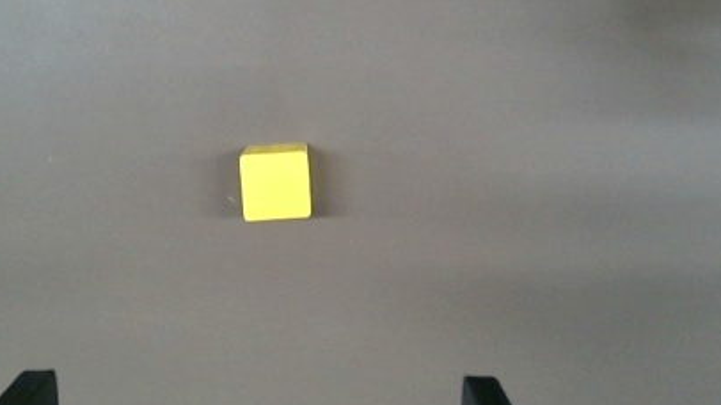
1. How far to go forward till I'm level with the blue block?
Can't see any blue block
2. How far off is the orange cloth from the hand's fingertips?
Not in this picture
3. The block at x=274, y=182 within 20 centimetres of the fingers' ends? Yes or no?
No
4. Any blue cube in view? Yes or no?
No
